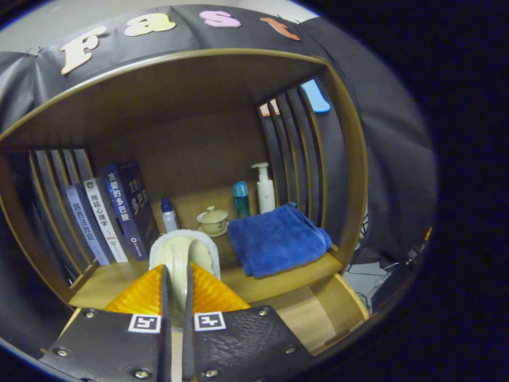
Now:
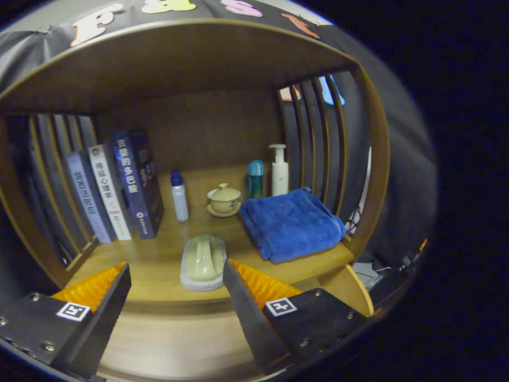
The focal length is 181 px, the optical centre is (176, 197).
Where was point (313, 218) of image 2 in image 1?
[296, 232]
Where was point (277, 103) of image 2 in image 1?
[258, 119]
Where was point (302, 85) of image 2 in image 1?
[277, 99]
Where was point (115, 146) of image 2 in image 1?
[106, 180]
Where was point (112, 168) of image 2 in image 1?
[105, 199]
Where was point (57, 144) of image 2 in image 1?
[55, 177]
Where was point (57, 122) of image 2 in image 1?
[54, 156]
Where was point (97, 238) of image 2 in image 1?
[97, 260]
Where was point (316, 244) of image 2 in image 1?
[298, 258]
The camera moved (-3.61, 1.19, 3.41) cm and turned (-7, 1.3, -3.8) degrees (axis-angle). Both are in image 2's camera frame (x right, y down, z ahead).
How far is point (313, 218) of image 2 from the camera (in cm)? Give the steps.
Match in image 1: (296, 232)
Lens distortion: too large to triangulate
Depth ≈ 26.2 cm
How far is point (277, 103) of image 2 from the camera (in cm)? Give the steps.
Match in image 1: (258, 119)
Lens distortion: too large to triangulate
Depth ≈ 37.4 cm
